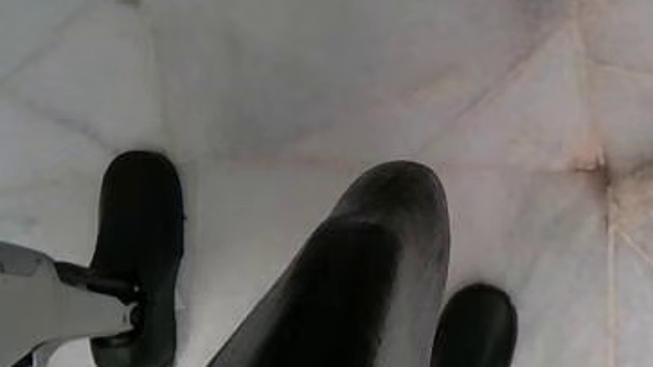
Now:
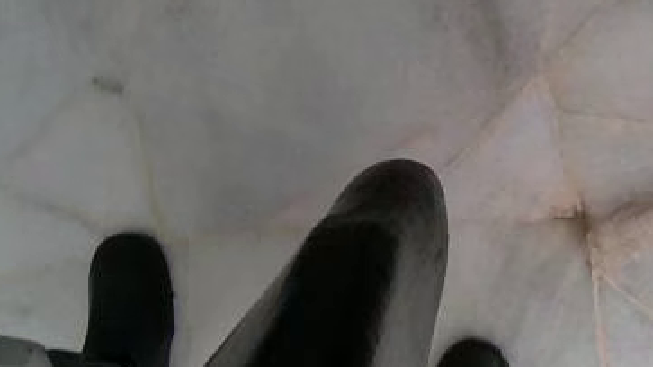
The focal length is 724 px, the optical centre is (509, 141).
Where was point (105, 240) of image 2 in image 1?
[117, 156]
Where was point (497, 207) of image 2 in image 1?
[518, 154]
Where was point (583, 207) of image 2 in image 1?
[605, 161]
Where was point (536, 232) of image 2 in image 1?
[556, 182]
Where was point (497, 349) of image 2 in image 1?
[506, 296]
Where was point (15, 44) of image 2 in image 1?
out of view
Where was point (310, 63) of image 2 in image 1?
out of view
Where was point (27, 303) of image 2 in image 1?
[34, 212]
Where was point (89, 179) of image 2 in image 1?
[100, 91]
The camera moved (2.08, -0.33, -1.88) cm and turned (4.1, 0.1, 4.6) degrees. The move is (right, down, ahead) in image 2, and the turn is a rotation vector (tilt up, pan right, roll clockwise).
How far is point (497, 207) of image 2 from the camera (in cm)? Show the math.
In image 1: (518, 154)
Lens distortion: small
Corrected for the turn = (518, 154) rotated by (-4.1, -0.1, -4.6) degrees = (520, 205)
Shift in x = 520 - 497 = 23 px
Pixels from centre = 520 - 509 = 11 px
Depth = (focal length * move right - pixels from centre * move ahead) / shift = (724 * 2.08 - 11 * (-1.88)) / 23 = (1505.92 - (-20.68)) / 23 = 1526.6 / 23 = 66.4 cm
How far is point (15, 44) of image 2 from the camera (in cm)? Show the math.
In image 1: out of view, so can't triangulate
Estimated depth ~ 70.2 cm
